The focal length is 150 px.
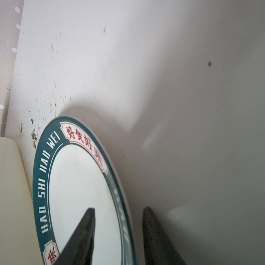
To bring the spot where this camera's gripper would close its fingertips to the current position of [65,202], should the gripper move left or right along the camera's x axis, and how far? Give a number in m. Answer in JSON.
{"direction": "left", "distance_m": 0.070}

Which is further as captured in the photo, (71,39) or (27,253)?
(27,253)

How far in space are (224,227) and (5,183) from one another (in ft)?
0.989

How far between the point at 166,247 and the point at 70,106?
0.147 m

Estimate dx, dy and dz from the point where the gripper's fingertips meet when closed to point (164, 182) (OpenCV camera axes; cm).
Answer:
(2.7, -2.2, -0.5)

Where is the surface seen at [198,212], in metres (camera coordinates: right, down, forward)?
(0.033, 0.037, 0.079)

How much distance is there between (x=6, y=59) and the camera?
32.8 centimetres

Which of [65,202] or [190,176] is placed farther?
[65,202]

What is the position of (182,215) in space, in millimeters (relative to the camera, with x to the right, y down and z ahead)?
(27, 42, 85)

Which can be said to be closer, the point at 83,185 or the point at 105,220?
the point at 105,220

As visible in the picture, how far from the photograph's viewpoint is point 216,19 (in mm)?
72

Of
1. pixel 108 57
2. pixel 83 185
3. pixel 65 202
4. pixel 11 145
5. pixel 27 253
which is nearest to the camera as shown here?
pixel 108 57

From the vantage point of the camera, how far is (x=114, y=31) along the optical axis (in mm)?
114

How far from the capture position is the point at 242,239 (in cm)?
6.9

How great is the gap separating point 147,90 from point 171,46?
2.6cm

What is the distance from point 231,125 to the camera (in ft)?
0.230

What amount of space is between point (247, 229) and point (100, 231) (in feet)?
0.356

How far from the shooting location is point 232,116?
0.228ft

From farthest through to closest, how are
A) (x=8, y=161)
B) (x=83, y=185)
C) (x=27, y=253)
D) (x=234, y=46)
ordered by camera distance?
1. (x=8, y=161)
2. (x=27, y=253)
3. (x=83, y=185)
4. (x=234, y=46)

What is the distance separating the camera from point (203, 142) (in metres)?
0.077

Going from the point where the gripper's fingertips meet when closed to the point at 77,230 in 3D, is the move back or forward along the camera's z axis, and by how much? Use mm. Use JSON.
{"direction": "back", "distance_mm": 23}

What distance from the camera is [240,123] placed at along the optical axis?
68mm

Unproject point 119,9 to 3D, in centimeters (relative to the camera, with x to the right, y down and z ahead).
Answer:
(-1.0, -8.6, 11.1)

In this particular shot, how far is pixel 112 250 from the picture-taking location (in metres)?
0.121

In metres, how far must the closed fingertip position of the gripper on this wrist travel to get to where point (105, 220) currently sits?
0.040

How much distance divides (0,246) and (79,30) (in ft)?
0.855

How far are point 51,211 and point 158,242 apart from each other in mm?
171
